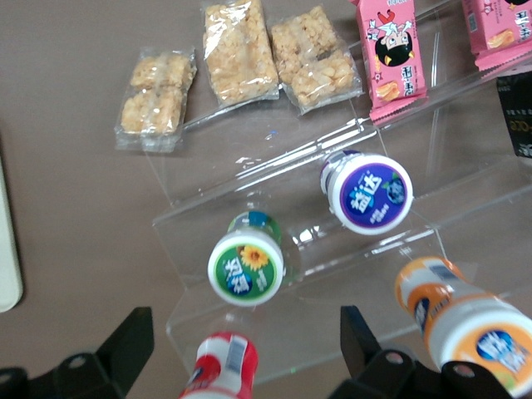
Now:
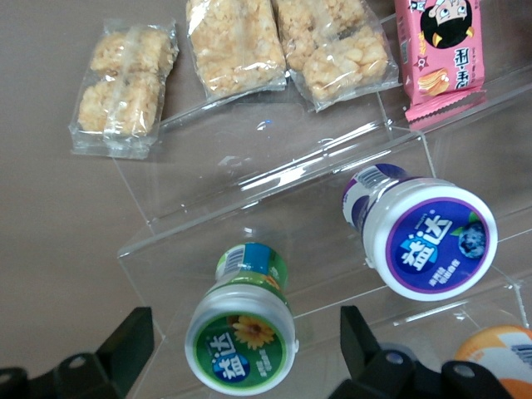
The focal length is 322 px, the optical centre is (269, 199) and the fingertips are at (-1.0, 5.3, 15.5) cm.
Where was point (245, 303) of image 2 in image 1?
[248, 238]
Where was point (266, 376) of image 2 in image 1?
[263, 290]
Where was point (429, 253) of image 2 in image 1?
[368, 200]
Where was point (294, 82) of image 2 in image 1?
[285, 93]
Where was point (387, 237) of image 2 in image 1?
[340, 190]
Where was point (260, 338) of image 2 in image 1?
[259, 262]
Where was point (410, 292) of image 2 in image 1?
[357, 227]
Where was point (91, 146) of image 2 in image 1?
[130, 143]
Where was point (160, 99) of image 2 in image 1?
[183, 107]
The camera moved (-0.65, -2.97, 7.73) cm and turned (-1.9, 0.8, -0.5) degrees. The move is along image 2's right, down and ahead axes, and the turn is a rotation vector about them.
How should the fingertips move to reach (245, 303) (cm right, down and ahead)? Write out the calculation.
Same point in image 1: (248, 238)
Lens distortion: small
With the camera's turn undone = (248, 238) rotated by (1.9, -0.8, 0.5) degrees = (243, 227)
Disparity in y = 227 - 303 = -76 px
Pixels from centre = 227 - 199 = 28 px
Depth = (focal length · move down - pixels from centre · move ahead) / disparity = (322 · (-2.97) - 28 · 7.73) / (-76) = (-956.34 - 216.44) / (-76) = -1172.78 / (-76) = 15.4 cm
Right of the camera = (x - centre x) · depth / focal length = (245 - 269) · 15.4 / 322 = -1.1 cm
Down from the camera = (y - centre y) · depth / focal length = (303 - 199) · 15.4 / 322 = 5.0 cm
From the fingertips = (right, down, depth) - fingertips = (-1.1, 5.0, 15.4) - (-1.0, 5.3, 15.5) = (-0.1, -0.3, -0.1) cm
Between the fingers? yes
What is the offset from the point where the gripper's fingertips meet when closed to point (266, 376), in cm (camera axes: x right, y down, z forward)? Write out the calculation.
Same point in image 1: (263, 290)
Lens distortion: small
With the camera's turn undone = (263, 290) rotated by (1.9, -0.8, 0.5) degrees = (258, 279)
Disparity in y = 279 - 376 = -97 px
Pixels from centre = 279 - 199 = 80 px
Depth = (focal length · move down - pixels from centre · move ahead) / disparity = (322 · (-2.97) - 80 · 7.73) / (-97) = (-956.34 - 618.4) / (-97) = -1574.74 / (-97) = 16.2 cm
Right of the camera = (x - centre x) · depth / focal length = (266 - 269) · 16.2 / 322 = -0.2 cm
Down from the camera = (y - centre y) · depth / focal length = (376 - 199) · 16.2 / 322 = 8.9 cm
From the fingertips = (right, down, depth) - fingertips = (-0.2, 8.9, 16.2) - (-1.0, 5.3, 15.5) = (0.8, 3.6, 0.7) cm
Between the fingers? no
